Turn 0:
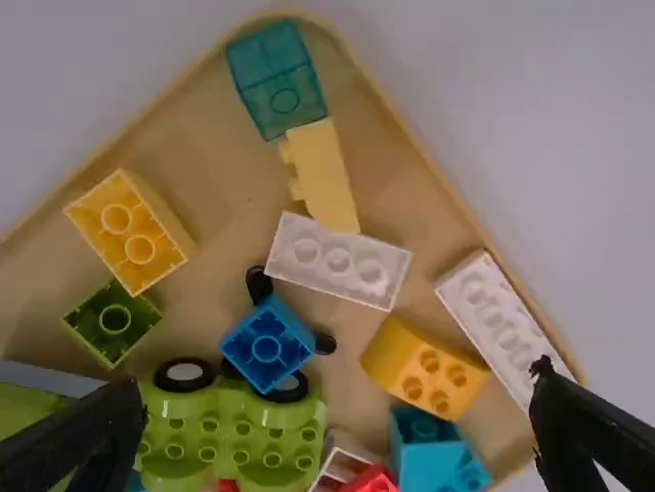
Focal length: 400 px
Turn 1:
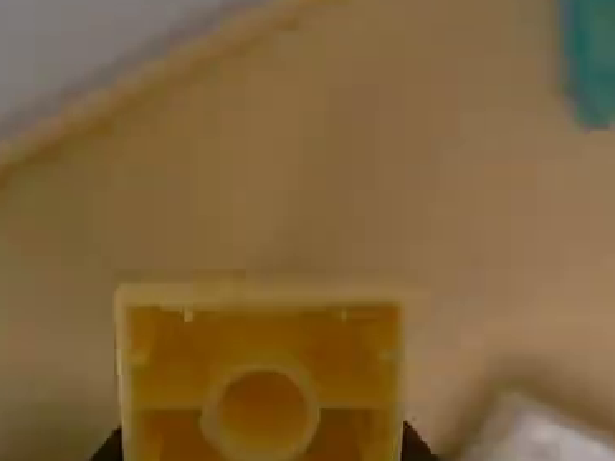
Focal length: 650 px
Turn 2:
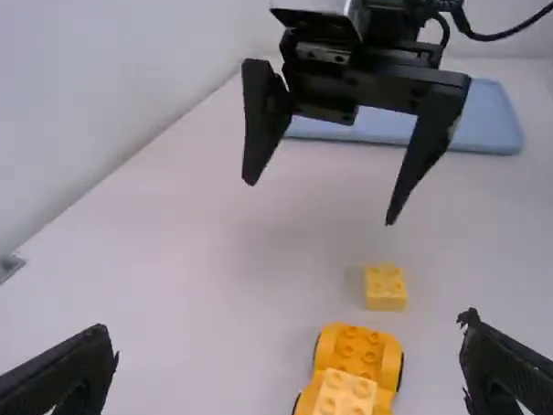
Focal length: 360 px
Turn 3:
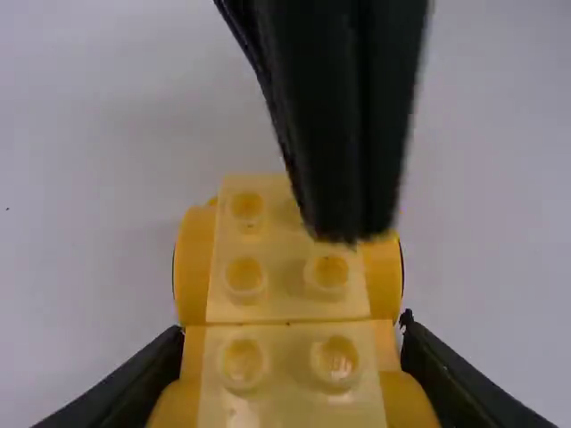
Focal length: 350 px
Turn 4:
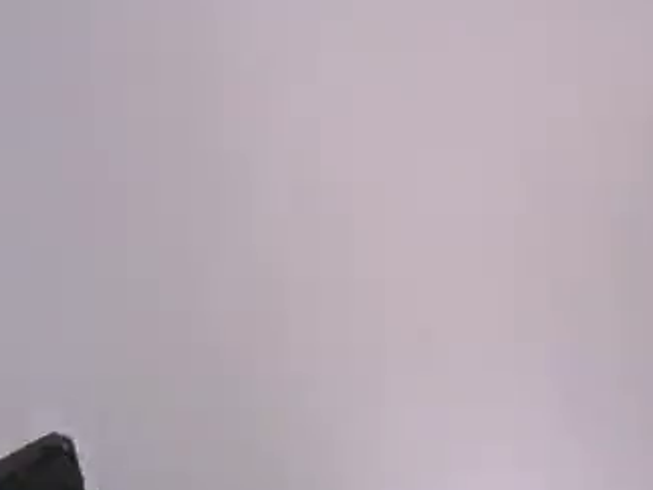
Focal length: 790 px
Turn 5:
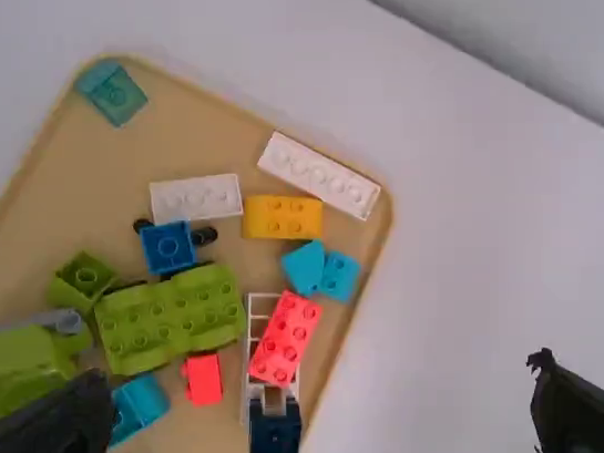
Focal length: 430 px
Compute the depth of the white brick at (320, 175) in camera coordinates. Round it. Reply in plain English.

Measured from the camera, the white brick at (320, 175) is 34 cm away.

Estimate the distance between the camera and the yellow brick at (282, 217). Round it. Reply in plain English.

From where the picture was taken, the yellow brick at (282, 217) is about 33 cm away.

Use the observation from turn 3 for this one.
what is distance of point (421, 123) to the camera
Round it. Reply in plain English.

The distance from the camera to point (421, 123) is 16 cm.

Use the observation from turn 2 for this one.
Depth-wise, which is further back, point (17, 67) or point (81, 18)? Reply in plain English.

Looking at point (17, 67) and point (81, 18), the one further back is point (81, 18).

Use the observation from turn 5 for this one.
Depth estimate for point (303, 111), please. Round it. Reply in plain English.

The range from the camera to point (303, 111) is 36 cm.

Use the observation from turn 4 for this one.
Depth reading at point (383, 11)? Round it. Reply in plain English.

The distance between the lens and point (383, 11) is 35 cm.

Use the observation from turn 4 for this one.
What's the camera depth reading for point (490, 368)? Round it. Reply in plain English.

Point (490, 368) sits 28 cm from the camera.

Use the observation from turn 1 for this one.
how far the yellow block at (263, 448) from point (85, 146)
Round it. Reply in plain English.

From the yellow block at (263, 448) to point (85, 146) it is 7 cm.

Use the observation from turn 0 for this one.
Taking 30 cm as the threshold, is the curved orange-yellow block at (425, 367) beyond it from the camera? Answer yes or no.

No.

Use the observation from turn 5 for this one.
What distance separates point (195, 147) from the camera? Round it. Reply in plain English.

Measured from the camera, point (195, 147) is 34 cm away.

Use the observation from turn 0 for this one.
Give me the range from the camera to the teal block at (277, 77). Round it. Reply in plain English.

From the lens, the teal block at (277, 77) is about 16 cm away.

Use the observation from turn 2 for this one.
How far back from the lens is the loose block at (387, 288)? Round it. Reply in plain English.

The photo places the loose block at (387, 288) at a depth of 29 cm.

